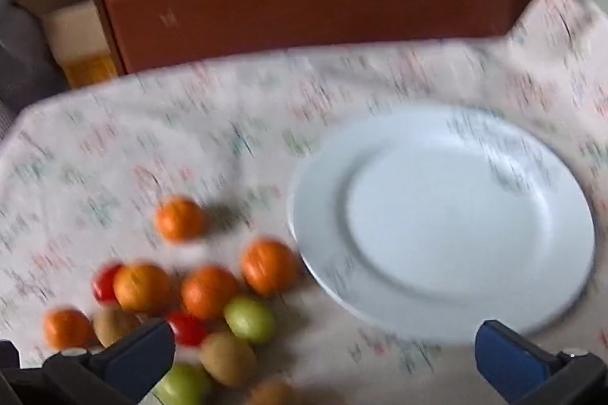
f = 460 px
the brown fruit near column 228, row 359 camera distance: 8.9 inches
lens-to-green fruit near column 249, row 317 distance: 9.6 inches
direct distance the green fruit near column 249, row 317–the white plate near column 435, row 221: 5.4 inches
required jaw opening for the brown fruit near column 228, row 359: 1.3 inches
